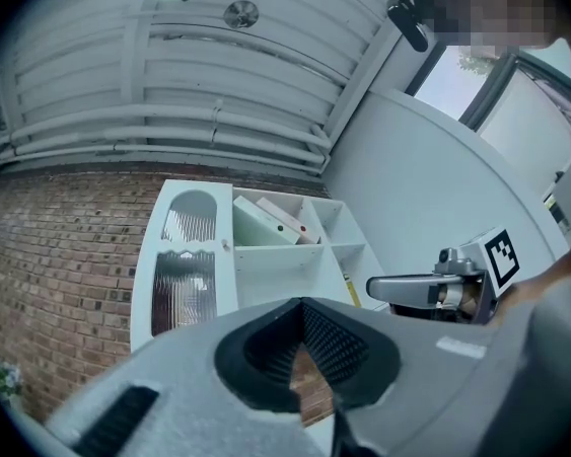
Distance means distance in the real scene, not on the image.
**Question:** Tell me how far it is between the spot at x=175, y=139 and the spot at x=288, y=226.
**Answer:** They're about 1.106 m apart.

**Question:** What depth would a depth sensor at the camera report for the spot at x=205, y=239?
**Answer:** About 0.484 m.

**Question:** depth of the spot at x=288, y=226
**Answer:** Roughly 0.654 m.

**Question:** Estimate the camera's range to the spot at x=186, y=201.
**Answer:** About 0.543 m from the camera.

